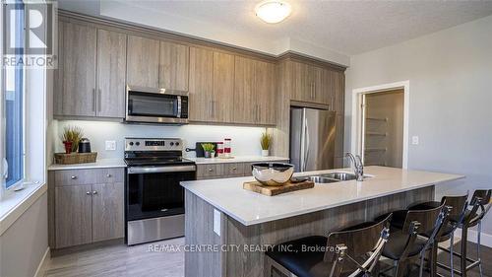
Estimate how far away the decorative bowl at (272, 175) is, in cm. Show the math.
Opposite edges: (251, 173), (293, 173)
Physical size ≈ 25.8 cm
Size in the image = 293 − 251 = 42 px
Focal length ≈ 250 px
Depth = focal length × physical size / size in the image = 250 × 25.8 / 42 = 153.6 cm
